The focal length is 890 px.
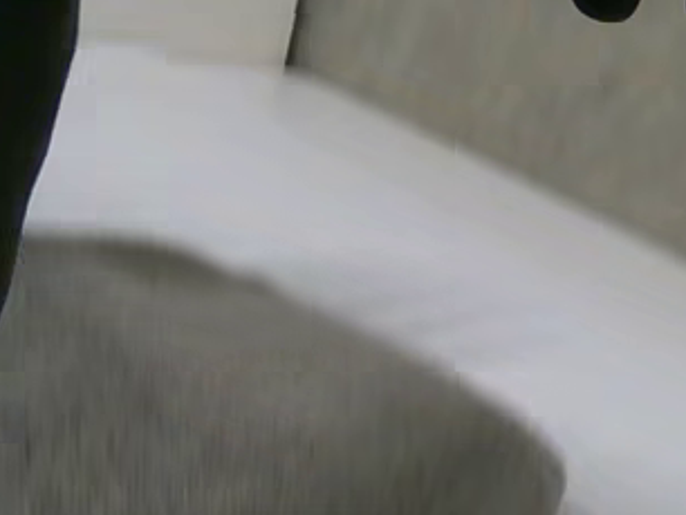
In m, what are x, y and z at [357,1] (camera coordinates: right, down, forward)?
(0.016, -0.248, 0.882)

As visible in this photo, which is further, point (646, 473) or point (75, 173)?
point (75, 173)

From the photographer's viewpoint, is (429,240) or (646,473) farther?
(429,240)

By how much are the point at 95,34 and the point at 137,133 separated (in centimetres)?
25.7

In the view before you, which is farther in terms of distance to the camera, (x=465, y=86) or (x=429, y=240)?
(x=465, y=86)

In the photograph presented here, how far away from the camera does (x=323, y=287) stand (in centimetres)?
43.0

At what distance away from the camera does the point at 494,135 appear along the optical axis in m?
0.776

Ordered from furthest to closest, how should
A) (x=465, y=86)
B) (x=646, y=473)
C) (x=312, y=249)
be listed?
(x=465, y=86)
(x=312, y=249)
(x=646, y=473)

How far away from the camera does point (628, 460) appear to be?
340mm

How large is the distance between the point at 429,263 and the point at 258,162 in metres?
0.146

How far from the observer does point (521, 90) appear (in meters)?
0.750

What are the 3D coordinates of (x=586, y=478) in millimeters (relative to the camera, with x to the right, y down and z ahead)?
(92, 83, 321)

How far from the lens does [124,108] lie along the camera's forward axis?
0.626 m

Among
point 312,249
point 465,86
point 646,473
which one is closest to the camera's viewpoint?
point 646,473

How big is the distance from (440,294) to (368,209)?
0.115 metres

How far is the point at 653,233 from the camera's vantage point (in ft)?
2.201

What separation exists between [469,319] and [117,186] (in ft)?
0.655

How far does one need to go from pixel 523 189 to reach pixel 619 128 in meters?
0.094

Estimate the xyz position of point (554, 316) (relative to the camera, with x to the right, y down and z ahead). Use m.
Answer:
(0.114, 0.032, 0.467)

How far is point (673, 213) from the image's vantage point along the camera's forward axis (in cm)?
65.7

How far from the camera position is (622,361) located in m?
0.432

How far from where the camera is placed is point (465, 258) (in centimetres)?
51.7

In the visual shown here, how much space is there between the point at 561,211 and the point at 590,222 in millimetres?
25
